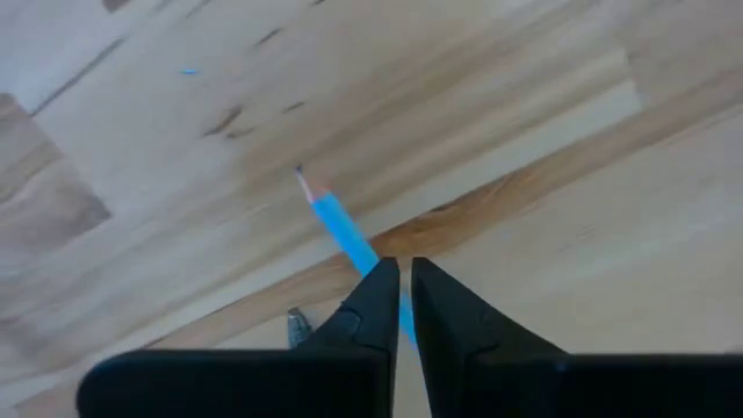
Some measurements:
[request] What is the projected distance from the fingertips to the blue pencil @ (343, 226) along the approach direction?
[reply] 0.3 in or so.
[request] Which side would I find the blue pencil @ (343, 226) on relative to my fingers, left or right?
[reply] I'm going with left.
